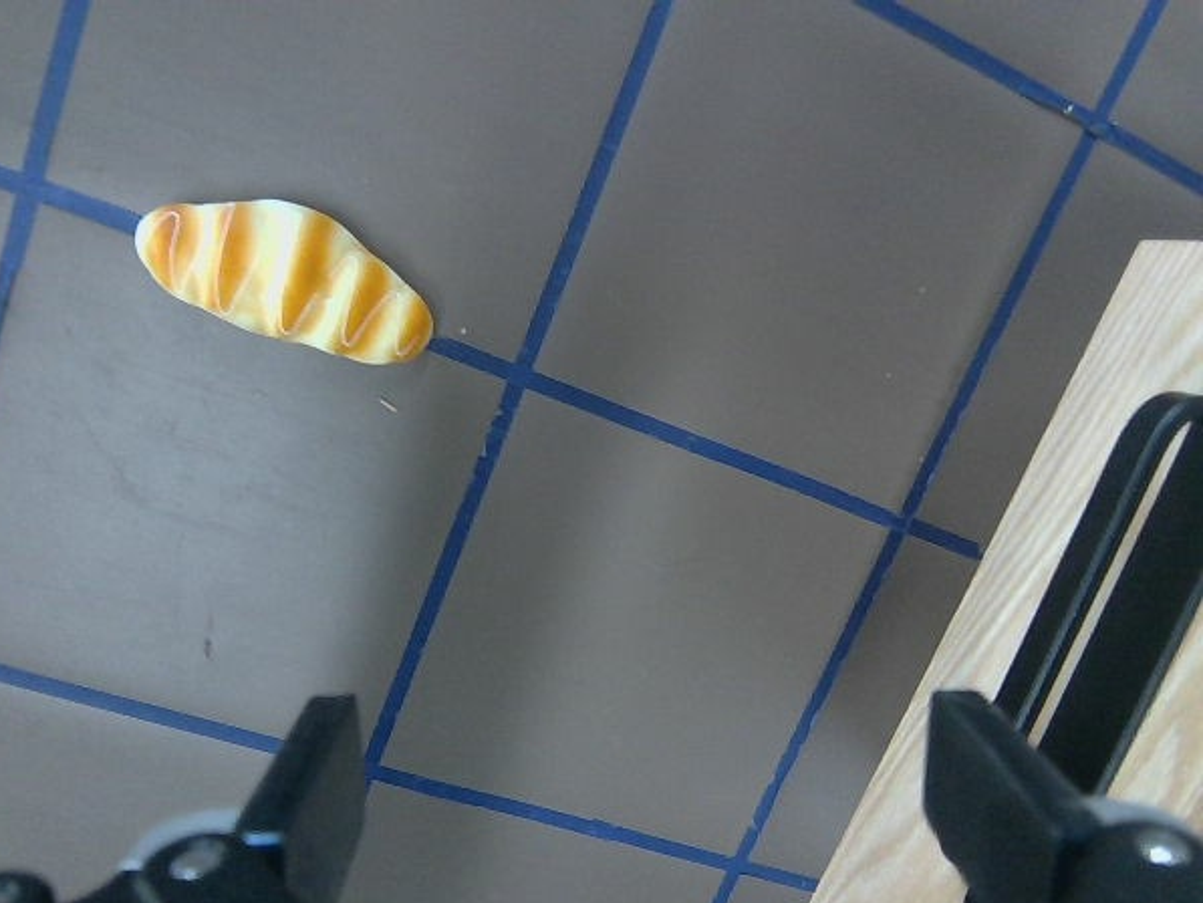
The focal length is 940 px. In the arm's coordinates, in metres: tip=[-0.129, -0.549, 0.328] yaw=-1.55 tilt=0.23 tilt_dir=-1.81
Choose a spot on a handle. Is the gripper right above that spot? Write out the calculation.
Handle: pixel (1123, 585)
Where the gripper would land: (466, 390)
Error right in the image: about 0.186 m
Error up in the image: about -0.034 m
Image right, in the arm's axes = (cos(yaw), sin(yaw)) = (cos(-1.55), sin(-1.55)) = (0.021, -1.000)
Image up, in the arm's axes = (-sin(yaw), cos(yaw)) = (1.000, 0.021)
Move = error right * image right + error up * image up = 0.186 * (0.021, -1.000) + (-0.034) * (1.000, 0.021) = (-0.030, -0.187) m
Goal = tip + move = (-0.129, -0.549) + (-0.030, -0.187) = (-0.159, -0.736) m
Length of the move = sqrt((-0.030)^2 + (-0.187)^2) = 0.189 m
Lined up (within 0.02 m)? 0.189 >= 0.02, so no
